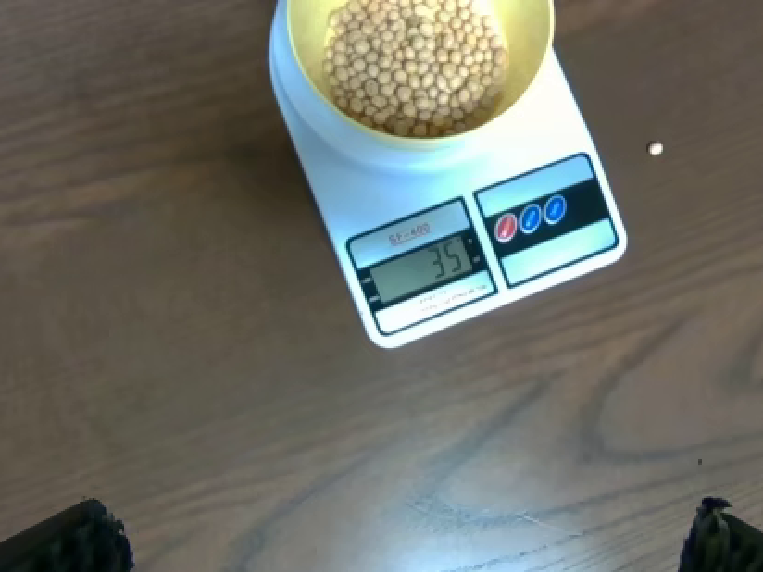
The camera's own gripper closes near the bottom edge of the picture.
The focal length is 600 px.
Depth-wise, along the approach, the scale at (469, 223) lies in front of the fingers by twenty-four centimetres.
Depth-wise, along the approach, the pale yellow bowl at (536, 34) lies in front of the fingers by twenty-four centimetres.
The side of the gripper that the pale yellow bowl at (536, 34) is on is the right.
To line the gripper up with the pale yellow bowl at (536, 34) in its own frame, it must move eight centimetres up.
